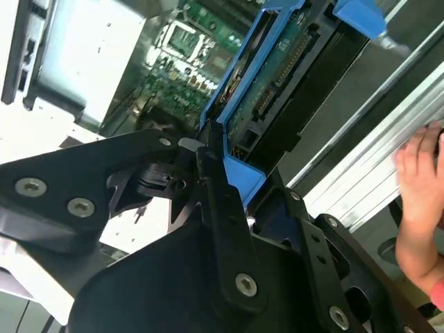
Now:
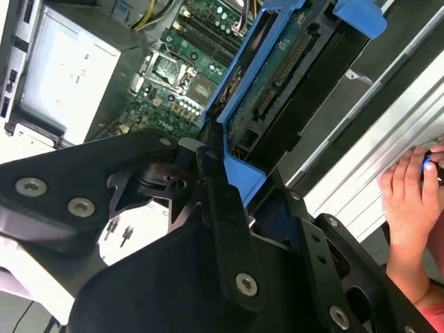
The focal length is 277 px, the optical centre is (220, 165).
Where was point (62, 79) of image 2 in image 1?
[83, 49]
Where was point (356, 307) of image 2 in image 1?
on the gripper
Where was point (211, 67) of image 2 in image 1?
[231, 38]
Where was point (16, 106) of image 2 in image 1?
[35, 79]
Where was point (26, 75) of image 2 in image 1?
[45, 46]
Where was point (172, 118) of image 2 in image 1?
[188, 92]
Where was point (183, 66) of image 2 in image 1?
[201, 37]
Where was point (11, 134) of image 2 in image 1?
[30, 109]
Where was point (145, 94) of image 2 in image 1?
[161, 67]
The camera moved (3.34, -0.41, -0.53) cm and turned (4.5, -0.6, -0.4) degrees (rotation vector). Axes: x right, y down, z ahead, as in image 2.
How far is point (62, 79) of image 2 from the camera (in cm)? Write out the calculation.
Same point in image 1: (83, 49)
Lens distortion: small
With the camera's turn undone = (83, 49) rotated by (-4.5, 0.6, 0.4) degrees = (91, 73)
Shift in x = 91 - 62 = 29 px
Pixels from centre = 91 - 220 = -129 px
Depth = (focal length × move right - pixels from centre × move ahead) / shift = (277 × 3.34 - (-129) × (-0.53)) / 29 = (925.18 - 68.37) / 29 = 856.81 / 29 = 29.5 cm
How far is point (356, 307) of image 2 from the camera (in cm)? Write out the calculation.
Same point in image 1: it moves with the camera, so can't triangulate
Depth ≈ 9.4 cm
